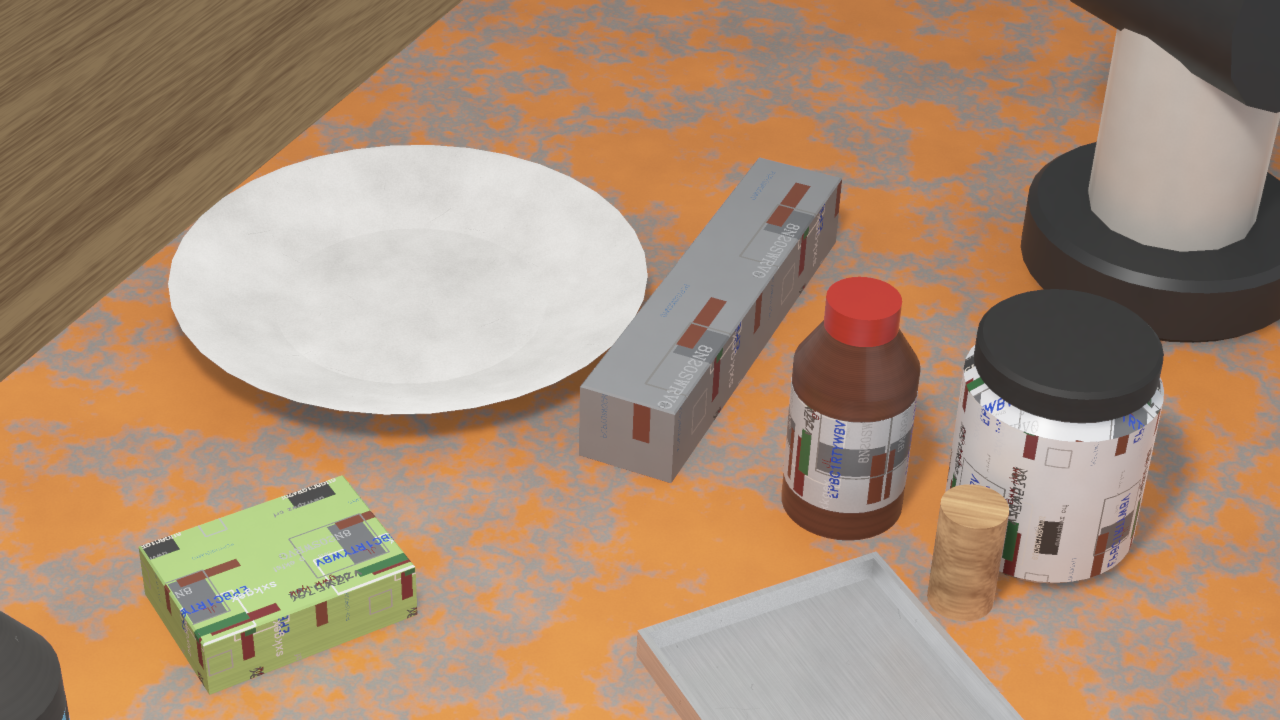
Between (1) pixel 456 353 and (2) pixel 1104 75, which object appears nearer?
(1) pixel 456 353

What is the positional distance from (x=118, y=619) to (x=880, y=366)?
12.39 inches

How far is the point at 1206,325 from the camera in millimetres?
1024

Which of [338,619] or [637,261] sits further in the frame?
[637,261]

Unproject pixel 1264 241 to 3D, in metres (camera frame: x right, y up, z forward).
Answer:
(0.295, 0.056, 1.042)

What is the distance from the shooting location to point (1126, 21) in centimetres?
98.8

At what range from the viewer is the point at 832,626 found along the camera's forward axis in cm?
86.8

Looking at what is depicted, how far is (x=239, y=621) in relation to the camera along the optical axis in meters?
0.826

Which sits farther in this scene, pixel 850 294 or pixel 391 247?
pixel 391 247

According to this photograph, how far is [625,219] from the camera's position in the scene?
1061 millimetres

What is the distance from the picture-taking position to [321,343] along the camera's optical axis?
100.6cm

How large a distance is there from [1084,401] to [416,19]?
2493 mm

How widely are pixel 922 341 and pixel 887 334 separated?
0.539 feet

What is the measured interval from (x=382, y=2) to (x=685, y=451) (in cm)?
242.1

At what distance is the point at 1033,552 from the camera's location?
0.880 meters

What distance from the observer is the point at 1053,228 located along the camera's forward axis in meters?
1.046

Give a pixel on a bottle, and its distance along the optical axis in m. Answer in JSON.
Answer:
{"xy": [851, 415], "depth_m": 0.875}

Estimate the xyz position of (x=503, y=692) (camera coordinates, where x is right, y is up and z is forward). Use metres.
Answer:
(-0.052, -0.126, 0.837)

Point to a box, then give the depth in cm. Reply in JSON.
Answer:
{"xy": [708, 321], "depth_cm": 96.9}
